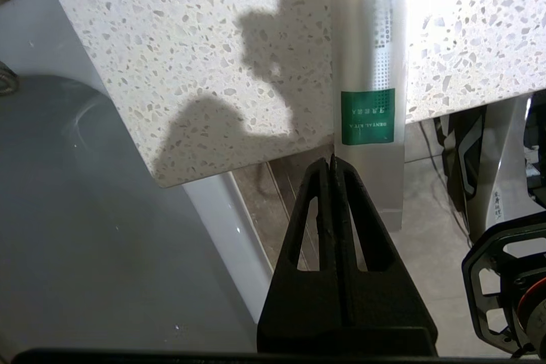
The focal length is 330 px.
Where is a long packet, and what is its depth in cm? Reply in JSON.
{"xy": [370, 108], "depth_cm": 16.7}
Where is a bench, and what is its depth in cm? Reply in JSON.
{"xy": [206, 76], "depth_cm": 18.6}
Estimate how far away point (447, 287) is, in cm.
129.9
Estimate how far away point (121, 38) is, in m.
0.185
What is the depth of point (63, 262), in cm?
105.6
